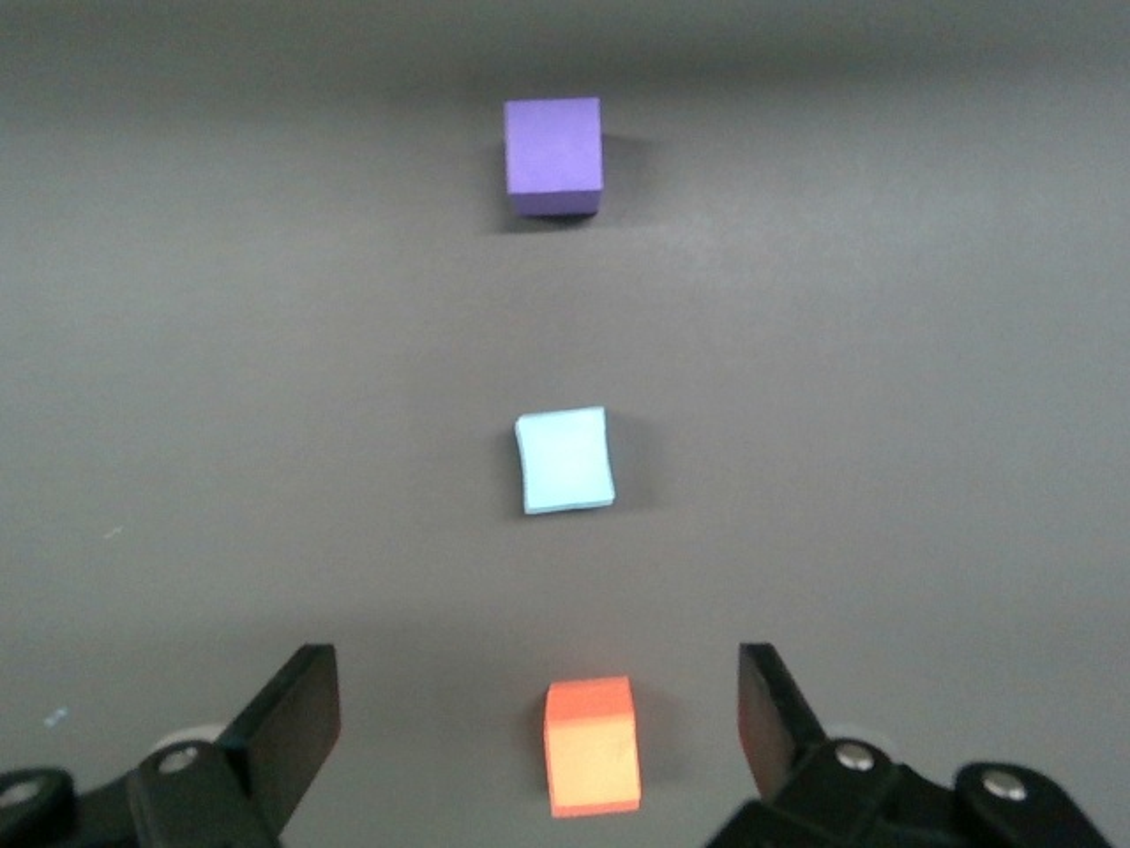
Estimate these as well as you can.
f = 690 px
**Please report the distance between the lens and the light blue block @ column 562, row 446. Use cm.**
Approx. 48.1 centimeters.

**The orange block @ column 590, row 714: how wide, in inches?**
Approx. 2.5 inches.

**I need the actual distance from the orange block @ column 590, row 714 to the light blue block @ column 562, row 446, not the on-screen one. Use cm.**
Approx. 19.2 centimeters.

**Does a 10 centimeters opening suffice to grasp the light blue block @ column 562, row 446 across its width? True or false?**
True.

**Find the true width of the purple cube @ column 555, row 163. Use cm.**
Approx. 6.3 centimeters.

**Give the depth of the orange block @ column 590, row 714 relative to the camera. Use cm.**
Approx. 48.5 centimeters.

